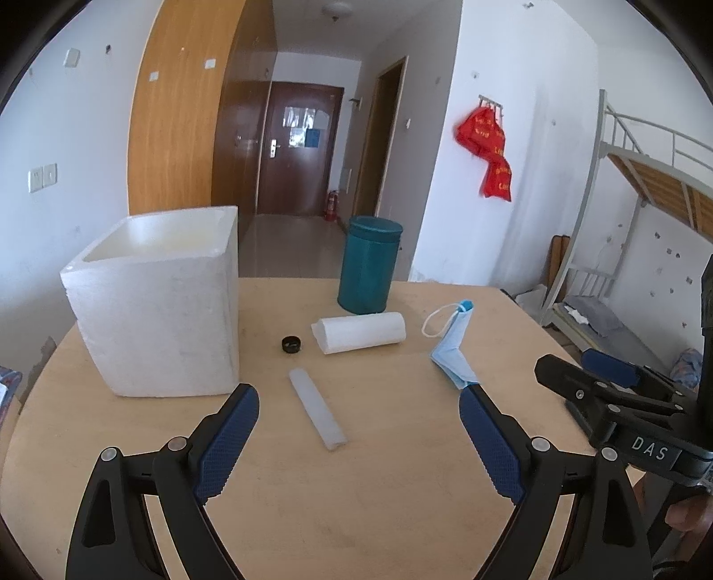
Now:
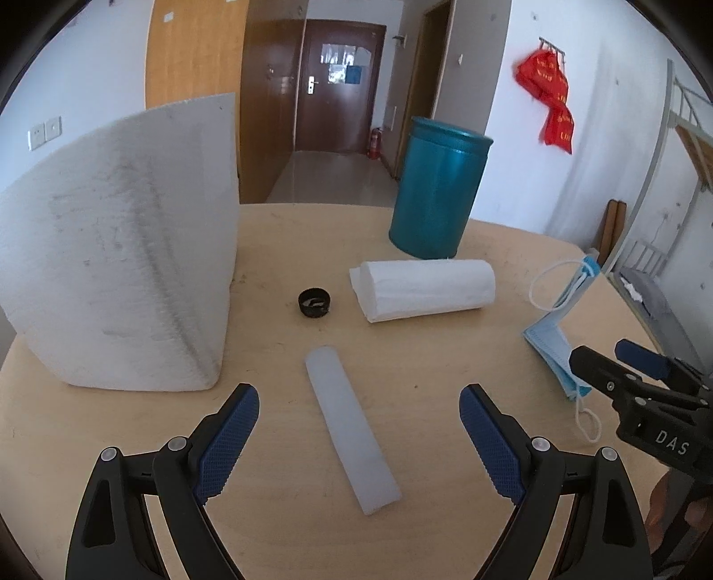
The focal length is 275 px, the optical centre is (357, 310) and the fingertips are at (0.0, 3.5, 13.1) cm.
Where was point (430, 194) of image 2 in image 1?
[361, 273]
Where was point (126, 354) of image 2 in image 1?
[188, 368]
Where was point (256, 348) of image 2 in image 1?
[257, 371]
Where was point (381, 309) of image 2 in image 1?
[331, 346]
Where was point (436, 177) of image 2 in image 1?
[364, 261]
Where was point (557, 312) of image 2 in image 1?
[447, 340]
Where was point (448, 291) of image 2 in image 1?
[375, 333]
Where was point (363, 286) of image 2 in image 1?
[320, 333]
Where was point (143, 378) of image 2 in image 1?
[193, 386]
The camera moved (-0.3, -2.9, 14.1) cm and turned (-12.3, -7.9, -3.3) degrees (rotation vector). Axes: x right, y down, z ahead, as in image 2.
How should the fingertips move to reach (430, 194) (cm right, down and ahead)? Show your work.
Same point in image 1: (361, 273)
Lens distortion: too large to triangulate
Depth ≈ 24.4 cm
Right of the camera ≈ 7.1 cm
Down from the camera ≈ -11.3 cm
Offset = (right, down, depth) − fingertips = (7.1, -11.3, 24.4) − (0.0, 3.5, 13.1) = (7.1, -14.8, 11.3) cm
If I closed now, would that point be between the fingertips? no
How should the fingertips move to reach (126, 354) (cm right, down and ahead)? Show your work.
Same point in image 1: (188, 368)
Lens distortion: too large to triangulate
Depth ≈ 11.1 cm
Right of the camera ≈ -12.9 cm
Down from the camera ≈ 2.4 cm
Offset = (right, down, depth) − fingertips = (-12.9, 2.4, 11.1) − (0.0, 3.5, 13.1) = (-12.9, -1.1, -2.0) cm
If I closed now, would that point be between the fingertips? no
